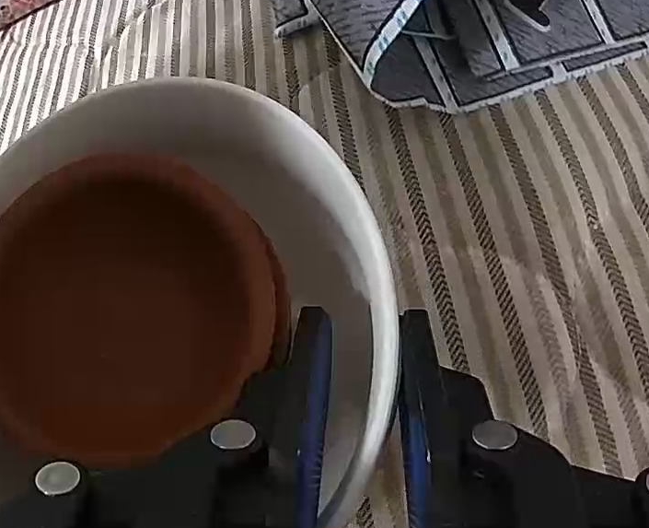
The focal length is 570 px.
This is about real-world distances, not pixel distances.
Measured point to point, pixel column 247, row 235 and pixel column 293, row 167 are 1.8 cm apart.
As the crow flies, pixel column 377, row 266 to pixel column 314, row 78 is 11.7 cm.
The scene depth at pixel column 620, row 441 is 12.5 cm.
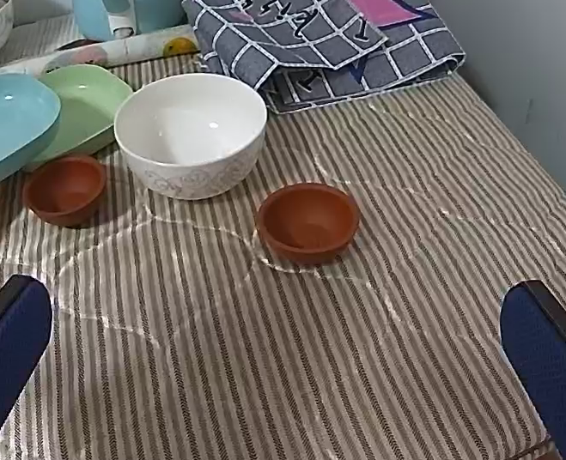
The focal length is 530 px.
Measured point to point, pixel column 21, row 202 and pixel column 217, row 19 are 26.7 cm apart.
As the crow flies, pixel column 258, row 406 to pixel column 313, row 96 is 31.4 cm.
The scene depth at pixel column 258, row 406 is 31.3 cm.
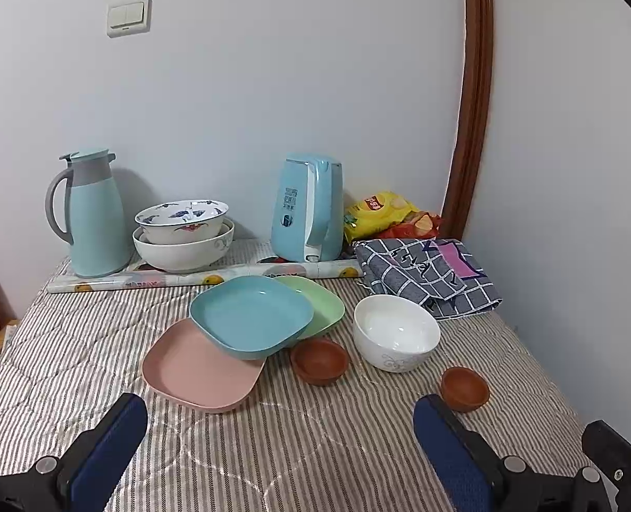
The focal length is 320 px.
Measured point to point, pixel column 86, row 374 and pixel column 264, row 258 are 40.6 cm apart.
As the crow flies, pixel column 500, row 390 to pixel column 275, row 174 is 59.9 cm.
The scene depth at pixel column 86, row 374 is 31.6 cm.
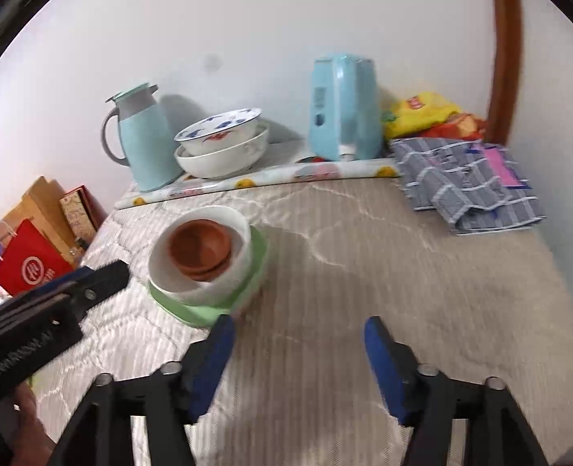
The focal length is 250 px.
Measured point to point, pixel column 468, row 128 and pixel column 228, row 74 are 50.4 cm apart.
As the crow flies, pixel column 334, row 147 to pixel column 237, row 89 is 27.0 cm.
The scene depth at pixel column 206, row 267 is 24.6 cm.
